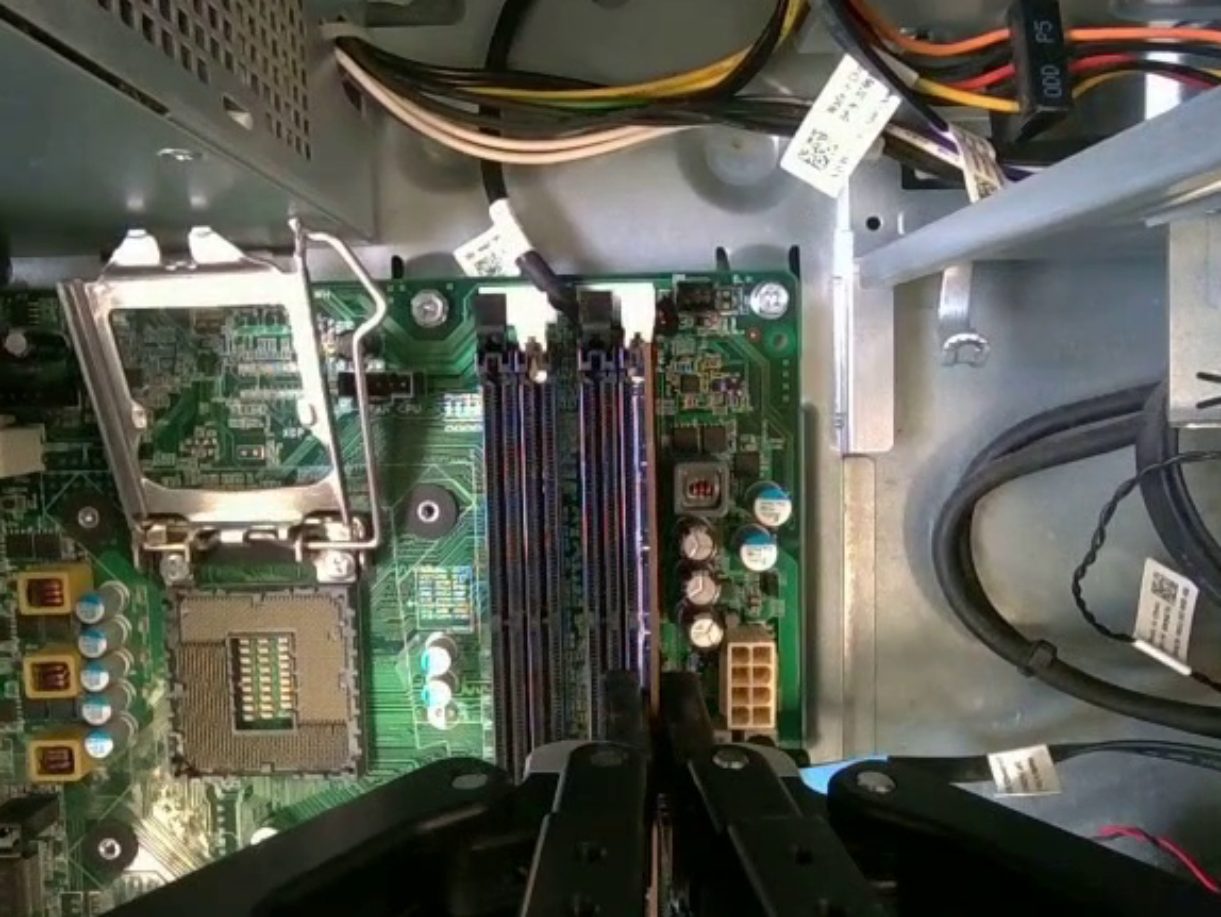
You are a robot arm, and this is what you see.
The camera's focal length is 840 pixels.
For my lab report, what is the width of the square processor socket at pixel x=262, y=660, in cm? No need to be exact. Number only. 4
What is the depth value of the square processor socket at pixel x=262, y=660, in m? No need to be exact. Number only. 0.18
